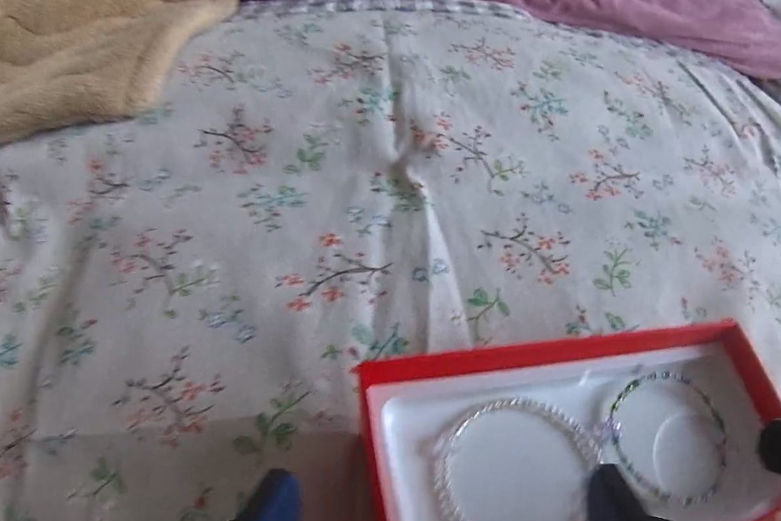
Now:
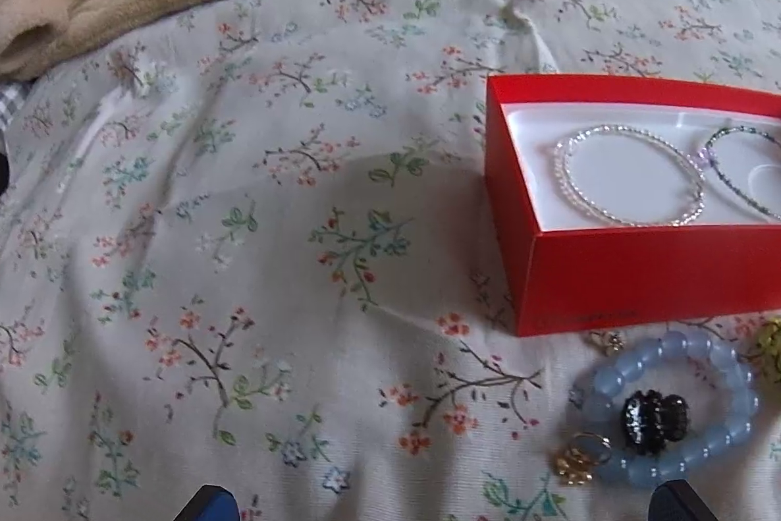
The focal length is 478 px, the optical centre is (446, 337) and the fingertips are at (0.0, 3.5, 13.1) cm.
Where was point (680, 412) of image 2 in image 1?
out of view
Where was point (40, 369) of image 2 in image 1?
out of view
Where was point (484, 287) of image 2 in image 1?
out of view
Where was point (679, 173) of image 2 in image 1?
[574, 458]
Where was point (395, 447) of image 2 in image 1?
out of view
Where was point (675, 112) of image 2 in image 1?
[581, 369]
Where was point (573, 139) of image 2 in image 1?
[457, 431]
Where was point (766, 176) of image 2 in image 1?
[675, 433]
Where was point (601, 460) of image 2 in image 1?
out of view
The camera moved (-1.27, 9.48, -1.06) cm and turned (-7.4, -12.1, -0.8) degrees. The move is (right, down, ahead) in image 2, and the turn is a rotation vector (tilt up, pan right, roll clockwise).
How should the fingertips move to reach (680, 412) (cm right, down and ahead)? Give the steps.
Match in image 1: out of view, so can't triangulate
Depth by eye ≈ 15.2 cm
Right of the camera ≈ 8.2 cm
Down from the camera ≈ 2.6 cm
From the fingertips = (right, down, depth) - fingertips = (8.2, 2.6, 15.2) - (0.0, 3.5, 13.1) = (8.2, -0.9, 2.1) cm
Between the fingers? no
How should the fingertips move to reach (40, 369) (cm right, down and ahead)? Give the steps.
Match in image 1: out of view, so can't triangulate
Depth by eye ≈ 19.5 cm
Right of the camera ≈ -22.7 cm
Down from the camera ≈ 1.8 cm
From the fingertips = (right, down, depth) - fingertips = (-22.7, 1.8, 19.5) - (0.0, 3.5, 13.1) = (-22.7, -1.7, 6.4) cm
Between the fingers? no
